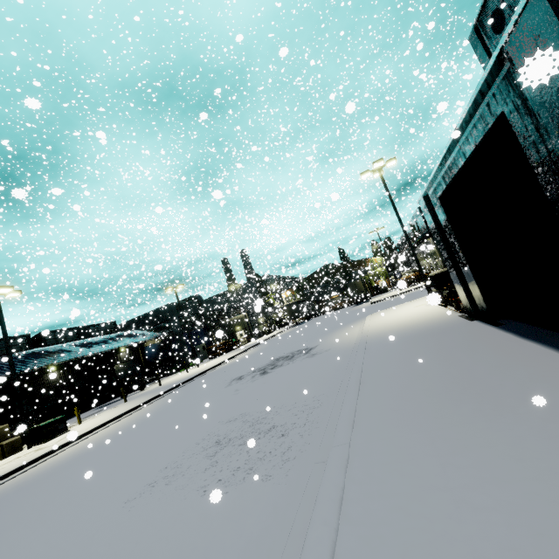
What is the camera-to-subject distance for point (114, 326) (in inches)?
1781

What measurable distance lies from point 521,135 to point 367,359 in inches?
289

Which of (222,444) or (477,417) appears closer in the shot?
(477,417)

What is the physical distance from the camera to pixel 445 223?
9820 mm

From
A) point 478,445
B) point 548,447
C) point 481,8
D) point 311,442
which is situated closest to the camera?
point 548,447

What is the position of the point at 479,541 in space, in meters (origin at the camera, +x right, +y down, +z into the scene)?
(1.73, 2.26, 2.42)

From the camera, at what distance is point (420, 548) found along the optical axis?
2.54 m

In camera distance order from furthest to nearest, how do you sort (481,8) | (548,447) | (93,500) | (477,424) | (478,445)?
(481,8) → (93,500) → (477,424) → (478,445) → (548,447)

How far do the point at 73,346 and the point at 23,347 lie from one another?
6.30 metres

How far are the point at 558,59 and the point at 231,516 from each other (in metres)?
6.00

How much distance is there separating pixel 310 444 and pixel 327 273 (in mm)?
59423

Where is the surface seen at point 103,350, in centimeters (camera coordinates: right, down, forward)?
(-2050, 829, 3256)

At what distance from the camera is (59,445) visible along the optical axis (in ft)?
46.2

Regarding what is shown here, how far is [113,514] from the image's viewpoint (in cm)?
573

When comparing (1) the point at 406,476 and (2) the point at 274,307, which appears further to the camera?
(2) the point at 274,307

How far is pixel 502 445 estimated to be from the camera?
11.3 ft

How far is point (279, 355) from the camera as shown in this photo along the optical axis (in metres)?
20.2

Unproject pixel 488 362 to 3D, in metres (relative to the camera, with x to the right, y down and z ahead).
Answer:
(4.50, 1.78, 6.02)

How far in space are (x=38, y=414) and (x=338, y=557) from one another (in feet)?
130

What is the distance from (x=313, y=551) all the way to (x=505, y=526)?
1.80 metres

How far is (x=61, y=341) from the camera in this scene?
3744cm

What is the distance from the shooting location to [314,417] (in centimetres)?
709

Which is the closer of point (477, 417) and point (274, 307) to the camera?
point (477, 417)
